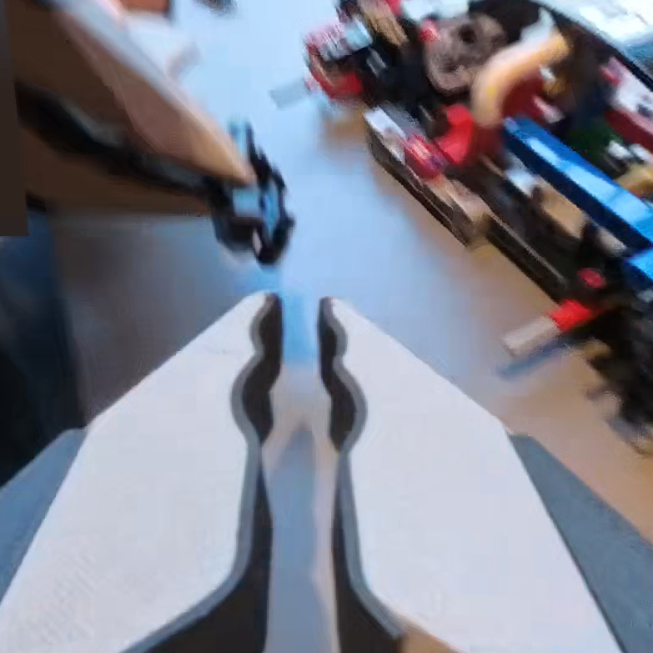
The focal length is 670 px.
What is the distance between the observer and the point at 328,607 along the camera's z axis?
0.558 ft

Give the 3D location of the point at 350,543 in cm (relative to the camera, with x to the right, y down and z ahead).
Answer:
(0.3, 2.6, 7.7)

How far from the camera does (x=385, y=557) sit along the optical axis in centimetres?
7.5

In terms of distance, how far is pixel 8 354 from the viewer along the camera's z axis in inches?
10.43

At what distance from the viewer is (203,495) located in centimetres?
8.3

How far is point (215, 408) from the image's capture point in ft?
0.326

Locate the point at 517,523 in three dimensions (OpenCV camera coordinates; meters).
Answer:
(0.023, 0.024, 0.081)

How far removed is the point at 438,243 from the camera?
0.813ft

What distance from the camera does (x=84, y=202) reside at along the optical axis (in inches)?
7.94

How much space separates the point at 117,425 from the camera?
0.312ft

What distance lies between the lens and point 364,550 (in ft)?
0.249
